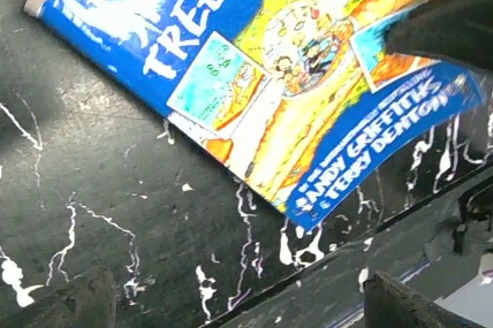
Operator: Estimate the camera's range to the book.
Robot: roughly 215 mm
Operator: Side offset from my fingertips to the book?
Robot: 4 mm to the left
